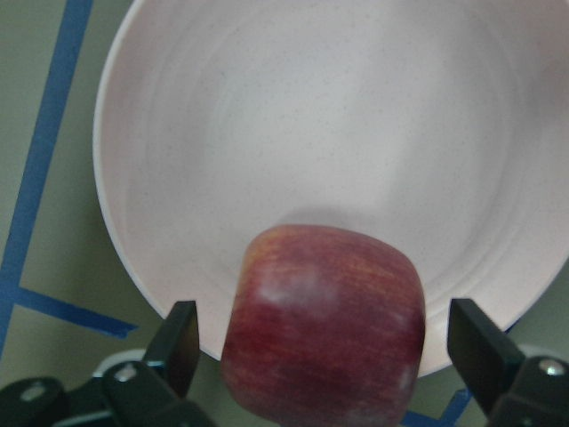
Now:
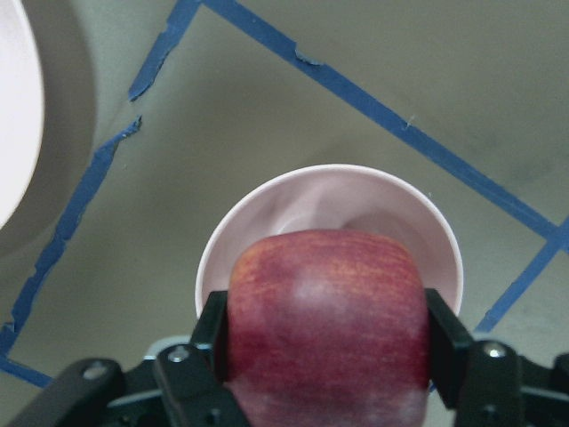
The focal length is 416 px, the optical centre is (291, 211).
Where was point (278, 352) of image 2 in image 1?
moved
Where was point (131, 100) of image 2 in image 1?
out of view
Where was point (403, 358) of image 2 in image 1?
moved
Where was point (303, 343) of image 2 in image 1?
moved
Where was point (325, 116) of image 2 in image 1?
out of view
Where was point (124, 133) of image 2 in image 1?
out of view
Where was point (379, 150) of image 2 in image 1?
out of view
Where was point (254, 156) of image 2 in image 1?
out of view
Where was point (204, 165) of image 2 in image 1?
out of view
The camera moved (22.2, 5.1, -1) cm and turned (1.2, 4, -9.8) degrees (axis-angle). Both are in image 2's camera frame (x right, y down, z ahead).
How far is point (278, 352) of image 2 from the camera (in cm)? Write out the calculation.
Same point in image 1: it moved, so can't triangulate
Depth by eye ≈ 12.4 cm
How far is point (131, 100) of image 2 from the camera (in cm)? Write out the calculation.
Same point in image 1: out of view, so can't triangulate
Depth by eye ≈ 20.8 cm
